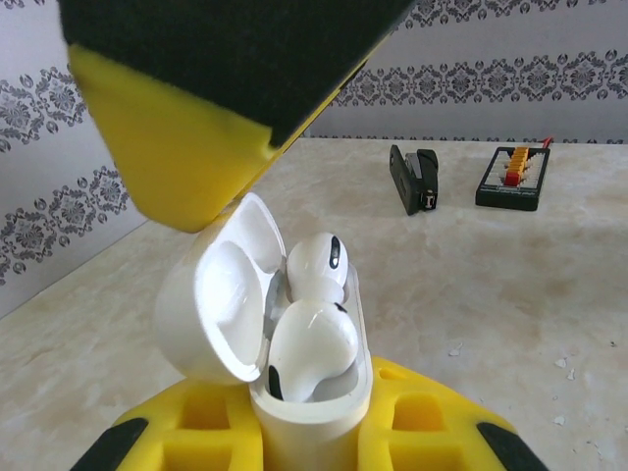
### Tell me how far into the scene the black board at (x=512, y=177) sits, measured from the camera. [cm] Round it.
46 cm

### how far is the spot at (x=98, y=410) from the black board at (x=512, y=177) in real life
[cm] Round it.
50 cm

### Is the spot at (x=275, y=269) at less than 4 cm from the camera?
no

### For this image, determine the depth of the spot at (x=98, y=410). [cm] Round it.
32 cm

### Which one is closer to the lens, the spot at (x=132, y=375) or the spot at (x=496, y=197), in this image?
the spot at (x=132, y=375)

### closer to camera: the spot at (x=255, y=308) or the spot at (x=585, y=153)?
the spot at (x=255, y=308)

